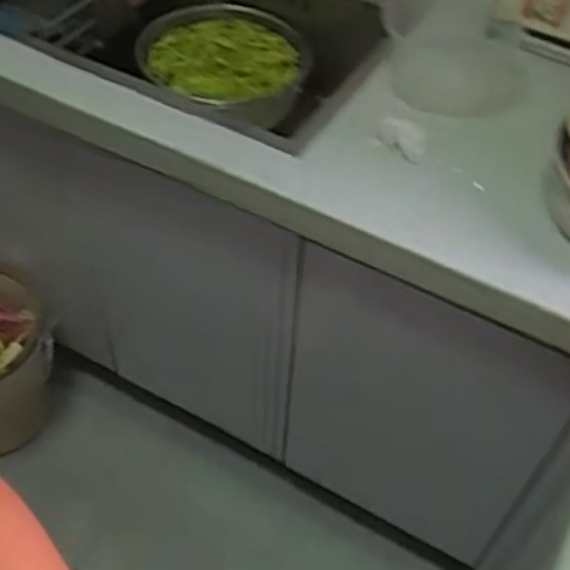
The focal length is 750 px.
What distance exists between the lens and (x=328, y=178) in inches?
34.86

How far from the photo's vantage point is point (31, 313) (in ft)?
4.420

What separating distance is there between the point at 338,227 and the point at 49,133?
16.94 inches

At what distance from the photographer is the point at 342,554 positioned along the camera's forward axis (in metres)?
1.411

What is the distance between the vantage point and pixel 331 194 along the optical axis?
863 millimetres

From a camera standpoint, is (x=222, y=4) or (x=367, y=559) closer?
(x=222, y=4)

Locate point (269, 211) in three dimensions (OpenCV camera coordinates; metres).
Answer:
(-0.017, -0.085, 0.883)

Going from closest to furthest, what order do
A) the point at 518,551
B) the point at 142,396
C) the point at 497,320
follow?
the point at 497,320
the point at 518,551
the point at 142,396

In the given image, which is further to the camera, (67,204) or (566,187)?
(67,204)

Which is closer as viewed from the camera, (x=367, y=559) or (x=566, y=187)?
(x=566, y=187)

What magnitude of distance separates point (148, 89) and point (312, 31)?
33.8cm

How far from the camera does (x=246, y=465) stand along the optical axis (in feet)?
4.894

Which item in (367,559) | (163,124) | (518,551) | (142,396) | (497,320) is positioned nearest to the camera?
(497,320)

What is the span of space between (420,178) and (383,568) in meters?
0.810

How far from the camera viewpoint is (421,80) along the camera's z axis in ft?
3.303

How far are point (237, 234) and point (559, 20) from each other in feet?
1.650

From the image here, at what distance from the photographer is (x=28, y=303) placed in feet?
4.490

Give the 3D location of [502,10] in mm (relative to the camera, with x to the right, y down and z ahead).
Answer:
(288, -361, 1011)

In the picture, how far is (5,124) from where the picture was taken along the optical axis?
1.049 metres

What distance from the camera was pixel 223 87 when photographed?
1.117 metres

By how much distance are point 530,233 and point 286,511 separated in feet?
2.784

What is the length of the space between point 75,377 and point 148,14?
2.567 feet

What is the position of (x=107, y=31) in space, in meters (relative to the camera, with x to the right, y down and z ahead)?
(-0.275, -0.390, 1.191)
